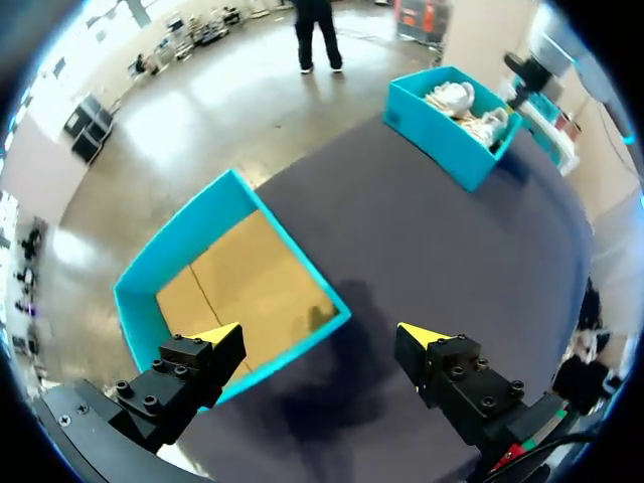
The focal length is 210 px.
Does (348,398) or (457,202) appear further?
(457,202)

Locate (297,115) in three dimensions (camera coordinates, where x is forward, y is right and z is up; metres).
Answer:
(1.624, -0.203, 1.164)

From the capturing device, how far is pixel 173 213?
4.725ft

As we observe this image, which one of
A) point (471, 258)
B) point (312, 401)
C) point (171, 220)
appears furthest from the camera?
point (471, 258)

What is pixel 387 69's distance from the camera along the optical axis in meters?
1.842

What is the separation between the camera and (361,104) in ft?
5.277

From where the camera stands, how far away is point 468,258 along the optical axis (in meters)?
0.377

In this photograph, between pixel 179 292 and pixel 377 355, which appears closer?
pixel 377 355

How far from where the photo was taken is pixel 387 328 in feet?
1.170

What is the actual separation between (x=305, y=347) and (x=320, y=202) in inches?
11.78

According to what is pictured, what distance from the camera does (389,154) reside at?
468 millimetres

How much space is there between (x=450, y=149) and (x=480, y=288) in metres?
0.316

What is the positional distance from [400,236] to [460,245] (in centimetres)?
14.2

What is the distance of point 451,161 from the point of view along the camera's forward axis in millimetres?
407

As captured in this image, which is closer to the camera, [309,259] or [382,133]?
[309,259]

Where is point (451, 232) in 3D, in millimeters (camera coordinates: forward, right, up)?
(397, 282, 29)

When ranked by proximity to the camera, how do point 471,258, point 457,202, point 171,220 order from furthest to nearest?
point 457,202 > point 471,258 > point 171,220

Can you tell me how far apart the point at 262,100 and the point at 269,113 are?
1.008 ft

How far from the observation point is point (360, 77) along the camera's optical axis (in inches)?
70.52

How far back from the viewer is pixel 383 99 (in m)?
1.619

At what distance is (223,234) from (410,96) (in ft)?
1.714

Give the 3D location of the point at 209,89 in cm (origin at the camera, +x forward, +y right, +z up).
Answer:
(205.6, -154.0, 219.6)

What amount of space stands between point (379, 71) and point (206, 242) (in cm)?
268.6
